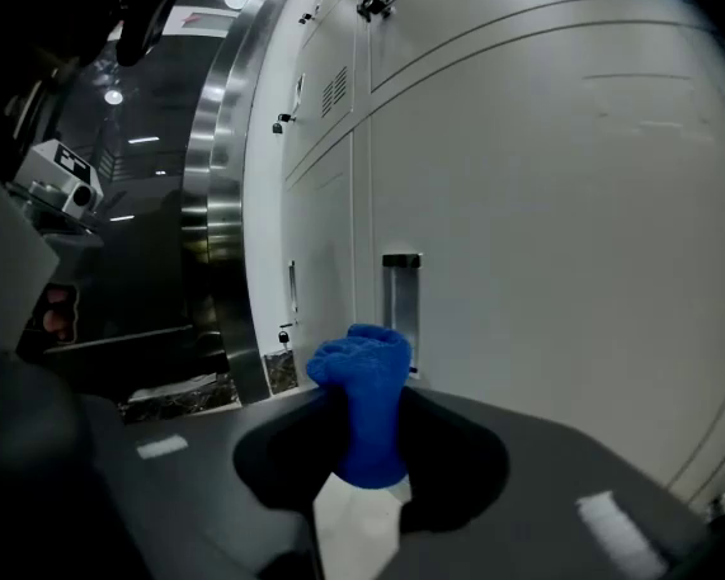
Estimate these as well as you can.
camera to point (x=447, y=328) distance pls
Close to 0.127 m.
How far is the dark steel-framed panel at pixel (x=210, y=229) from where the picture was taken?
Looks like 0.338 m.
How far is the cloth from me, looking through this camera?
It's roughly 0.086 m from the lens.
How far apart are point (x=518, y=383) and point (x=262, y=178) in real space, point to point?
0.541 m
